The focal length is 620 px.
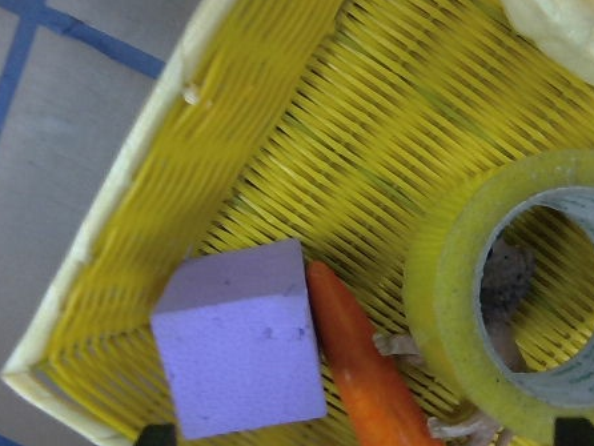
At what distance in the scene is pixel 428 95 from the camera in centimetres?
27.7

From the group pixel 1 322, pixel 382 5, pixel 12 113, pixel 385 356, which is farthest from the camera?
pixel 1 322

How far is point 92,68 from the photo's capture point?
30.4 centimetres

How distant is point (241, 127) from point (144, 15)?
0.256ft

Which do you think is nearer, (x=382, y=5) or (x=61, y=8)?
(x=382, y=5)

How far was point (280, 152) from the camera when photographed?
291 mm

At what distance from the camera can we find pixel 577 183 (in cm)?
22.7

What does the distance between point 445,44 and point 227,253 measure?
0.14m

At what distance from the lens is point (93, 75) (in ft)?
1.00

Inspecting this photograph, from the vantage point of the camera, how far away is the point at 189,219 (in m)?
0.28

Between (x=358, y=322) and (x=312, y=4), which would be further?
(x=358, y=322)

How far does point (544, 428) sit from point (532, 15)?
154 mm

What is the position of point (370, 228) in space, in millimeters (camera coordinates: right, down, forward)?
(36, 3, 297)

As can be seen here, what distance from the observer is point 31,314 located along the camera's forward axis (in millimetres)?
345

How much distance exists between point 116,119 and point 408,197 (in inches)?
5.87

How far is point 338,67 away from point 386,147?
0.141ft

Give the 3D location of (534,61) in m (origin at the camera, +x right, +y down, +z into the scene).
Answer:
(0.105, -0.071, 0.267)

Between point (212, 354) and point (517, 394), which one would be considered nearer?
point (517, 394)

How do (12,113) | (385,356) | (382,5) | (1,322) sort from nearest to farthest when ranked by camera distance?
(382,5)
(385,356)
(12,113)
(1,322)

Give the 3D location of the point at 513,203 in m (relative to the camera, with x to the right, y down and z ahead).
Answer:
(0.080, -0.007, 0.226)

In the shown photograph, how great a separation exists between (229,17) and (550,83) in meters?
0.14

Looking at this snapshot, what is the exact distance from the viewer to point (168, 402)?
28.8 centimetres

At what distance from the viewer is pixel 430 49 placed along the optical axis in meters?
0.27
